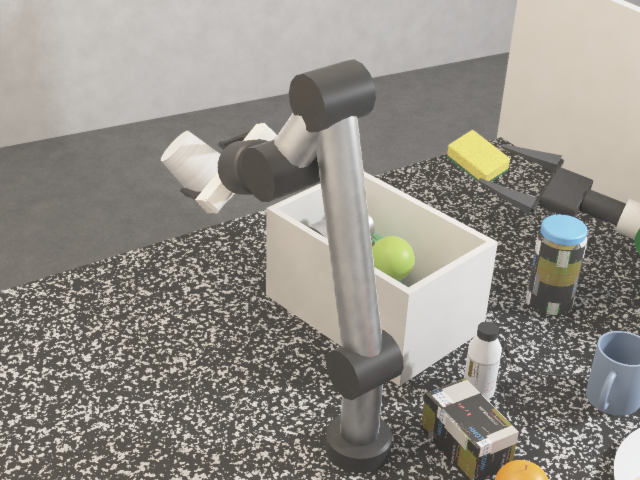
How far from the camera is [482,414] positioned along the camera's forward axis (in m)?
1.341

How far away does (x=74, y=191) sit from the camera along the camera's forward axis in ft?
10.243

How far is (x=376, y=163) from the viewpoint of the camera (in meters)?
3.337

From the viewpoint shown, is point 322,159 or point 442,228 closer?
point 322,159

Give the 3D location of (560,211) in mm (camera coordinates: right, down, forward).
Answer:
(402, -48, 1669)

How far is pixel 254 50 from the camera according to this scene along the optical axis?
3601 mm

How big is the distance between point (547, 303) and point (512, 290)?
0.086 m

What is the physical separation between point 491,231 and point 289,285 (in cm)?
45.0

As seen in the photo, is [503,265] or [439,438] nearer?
[439,438]

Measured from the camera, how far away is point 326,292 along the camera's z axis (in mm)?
1532

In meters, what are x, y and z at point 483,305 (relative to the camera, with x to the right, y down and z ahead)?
(0.256, 0.103, 1.564)

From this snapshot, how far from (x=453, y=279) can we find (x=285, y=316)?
0.301 meters

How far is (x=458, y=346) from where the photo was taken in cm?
156.4

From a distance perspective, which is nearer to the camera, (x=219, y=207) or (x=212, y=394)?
(x=219, y=207)

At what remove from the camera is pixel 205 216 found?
302.7 cm

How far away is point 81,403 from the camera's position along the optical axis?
4.692 feet

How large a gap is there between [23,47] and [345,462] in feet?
7.565

